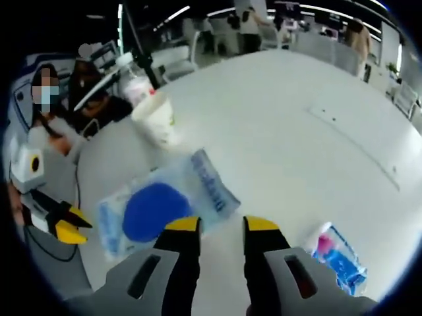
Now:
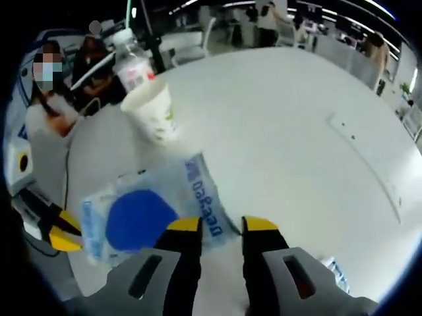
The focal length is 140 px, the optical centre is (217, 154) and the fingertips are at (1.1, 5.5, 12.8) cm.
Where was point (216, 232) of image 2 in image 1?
[220, 206]
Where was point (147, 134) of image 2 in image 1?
[153, 139]
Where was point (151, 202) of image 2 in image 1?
[164, 193]
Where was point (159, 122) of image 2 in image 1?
[164, 128]
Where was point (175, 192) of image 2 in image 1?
[184, 182]
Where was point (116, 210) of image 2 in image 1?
[132, 205]
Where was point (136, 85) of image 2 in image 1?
[140, 100]
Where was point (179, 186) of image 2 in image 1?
[186, 176]
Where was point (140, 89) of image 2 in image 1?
[145, 103]
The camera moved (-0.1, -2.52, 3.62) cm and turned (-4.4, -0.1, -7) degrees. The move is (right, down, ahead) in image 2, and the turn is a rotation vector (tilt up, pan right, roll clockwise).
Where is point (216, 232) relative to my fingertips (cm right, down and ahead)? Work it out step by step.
Same point in image 1: (220, 206)
Lens distortion: too large to triangulate
Depth ≈ 11.1 cm
Right of the camera ≈ 0.0 cm
Down from the camera ≈ 7.0 cm
From the fingertips = (right, down, depth) - fingertips = (0.0, 7.0, 11.1) - (1.1, 5.5, 12.8) = (-1.1, 1.5, -1.7) cm
Between the fingers? maybe
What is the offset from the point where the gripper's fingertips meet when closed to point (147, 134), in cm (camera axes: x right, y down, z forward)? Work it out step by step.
Same point in image 1: (153, 139)
Lens distortion: small
With the camera's turn undone = (153, 139) rotated by (4.4, 0.1, 7) degrees = (155, 120)
Shift in y = 120 - 134 = -14 px
Pixels from centre = 120 - 154 = -34 px
Depth = (focal length × move down - pixels from centre × move ahead) / shift = (140 × (-2.52) - (-34) × 3.62) / (-14) = (-352.8 - (-123.08)) / (-14) = -229.72 / (-14) = 16.4 cm
Right of the camera ≈ -9.1 cm
Down from the camera ≈ -2.6 cm
From the fingertips = (right, down, depth) - fingertips = (-9.1, -2.6, 16.4) - (1.1, 5.5, 12.8) = (-10.2, -8.1, 3.6) cm
Between the fingers? no
